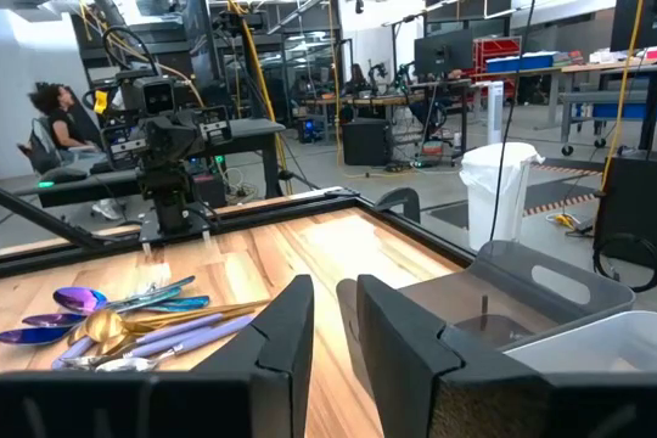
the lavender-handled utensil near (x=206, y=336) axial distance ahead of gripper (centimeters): 26.1
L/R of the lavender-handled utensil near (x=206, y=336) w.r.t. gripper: left
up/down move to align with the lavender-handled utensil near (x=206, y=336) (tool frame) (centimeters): 21.1 down
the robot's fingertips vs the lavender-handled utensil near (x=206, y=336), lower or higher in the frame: higher
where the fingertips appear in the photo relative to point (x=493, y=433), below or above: above
